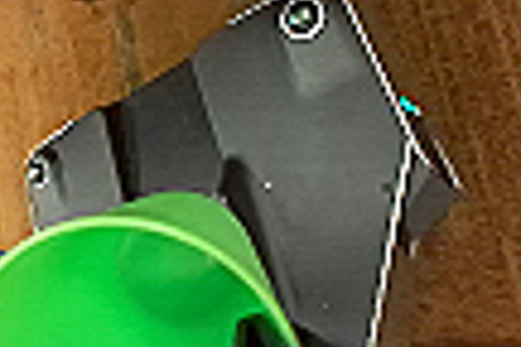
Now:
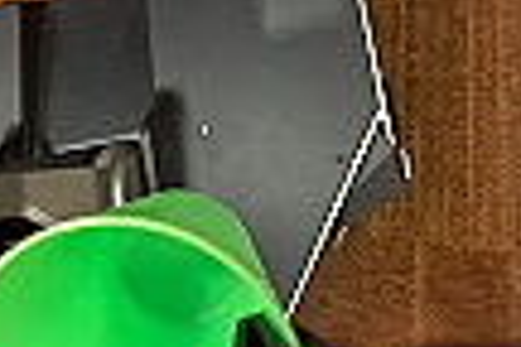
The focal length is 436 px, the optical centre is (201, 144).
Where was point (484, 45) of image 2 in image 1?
[516, 41]
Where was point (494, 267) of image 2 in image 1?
out of view
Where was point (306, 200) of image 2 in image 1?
[366, 225]
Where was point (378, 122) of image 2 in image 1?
[410, 150]
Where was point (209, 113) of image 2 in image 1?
[269, 170]
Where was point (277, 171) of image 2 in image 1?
[337, 207]
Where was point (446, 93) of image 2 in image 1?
[491, 92]
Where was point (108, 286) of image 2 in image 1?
moved
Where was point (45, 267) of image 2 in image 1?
on the gripper
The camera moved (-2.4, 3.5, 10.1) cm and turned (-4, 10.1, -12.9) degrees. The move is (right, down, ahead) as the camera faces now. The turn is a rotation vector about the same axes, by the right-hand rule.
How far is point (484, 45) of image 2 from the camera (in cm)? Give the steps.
Match in image 1: (516, 41)
Lens distortion: small
Corrected for the turn = (516, 41) rotated by (4, -10.1, 12.9) degrees = (431, 80)
Disparity in x = 431 - 484 = -53 px
Pixels from centre = 431 - 201 = 230 px
Depth = (focal length × move right - pixels from centre × move ahead) / disparity = (436 × (-2.4) - 230 × 10.1) / (-53) = (-1046.4 - 2323) / (-53) = -3369.4 / (-53) = 63.6 cm
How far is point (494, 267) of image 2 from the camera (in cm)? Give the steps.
Match in image 1: out of view, so can't triangulate
Depth ≈ 63.3 cm
